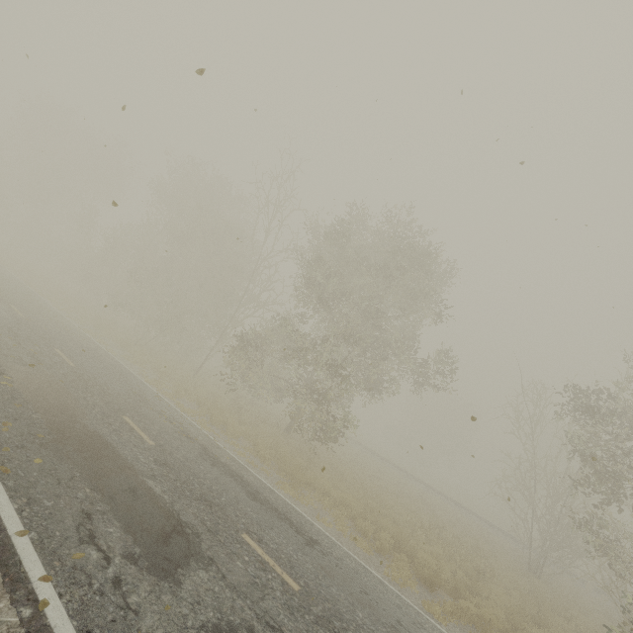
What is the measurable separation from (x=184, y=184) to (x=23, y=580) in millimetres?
33042

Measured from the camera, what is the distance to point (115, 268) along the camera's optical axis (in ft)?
99.1

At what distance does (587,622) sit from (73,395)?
78.2ft

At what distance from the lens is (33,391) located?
25.3 feet

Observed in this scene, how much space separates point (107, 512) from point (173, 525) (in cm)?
114

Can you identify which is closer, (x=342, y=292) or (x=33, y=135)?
(x=342, y=292)

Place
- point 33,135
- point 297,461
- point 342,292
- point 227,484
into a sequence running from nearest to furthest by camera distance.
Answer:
point 227,484
point 297,461
point 342,292
point 33,135

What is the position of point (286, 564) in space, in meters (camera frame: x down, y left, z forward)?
(5.02, 0.61, 6.41)

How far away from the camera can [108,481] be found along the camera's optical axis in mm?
5957

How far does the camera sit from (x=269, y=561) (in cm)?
619

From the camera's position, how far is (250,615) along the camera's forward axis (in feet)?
15.4

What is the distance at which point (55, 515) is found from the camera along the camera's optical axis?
464 centimetres

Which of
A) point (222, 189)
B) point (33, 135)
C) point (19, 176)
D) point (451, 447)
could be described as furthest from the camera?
point (451, 447)

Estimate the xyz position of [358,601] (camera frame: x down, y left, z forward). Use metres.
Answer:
(5.90, -0.87, 6.54)

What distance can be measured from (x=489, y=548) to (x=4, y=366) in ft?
84.4

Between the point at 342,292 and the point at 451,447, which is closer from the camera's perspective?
the point at 342,292

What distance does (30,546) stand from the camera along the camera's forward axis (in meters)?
4.02

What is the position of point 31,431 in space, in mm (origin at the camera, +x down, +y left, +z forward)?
(2254, 5582, 6191)

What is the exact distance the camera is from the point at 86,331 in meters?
18.2

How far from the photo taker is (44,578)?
147 inches

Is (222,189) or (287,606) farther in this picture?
(222,189)
